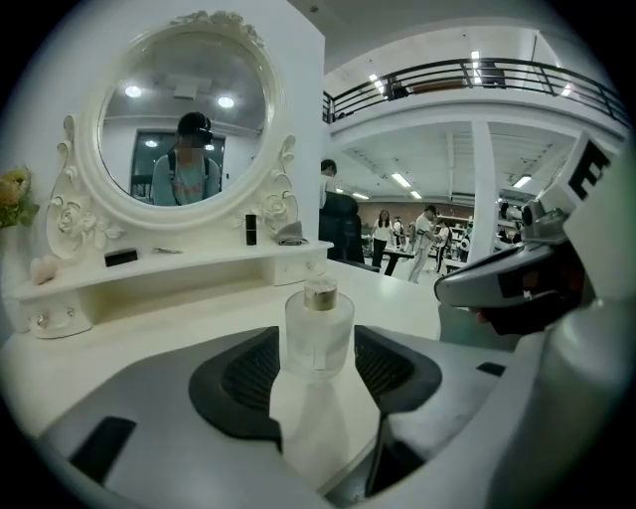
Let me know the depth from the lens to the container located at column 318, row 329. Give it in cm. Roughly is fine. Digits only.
11
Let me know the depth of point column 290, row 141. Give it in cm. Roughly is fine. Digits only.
39
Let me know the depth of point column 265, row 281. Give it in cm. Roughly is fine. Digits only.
36
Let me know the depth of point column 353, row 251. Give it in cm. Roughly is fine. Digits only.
115
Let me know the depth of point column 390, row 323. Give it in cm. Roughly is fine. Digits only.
22
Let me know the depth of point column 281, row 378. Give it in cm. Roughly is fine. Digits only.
13
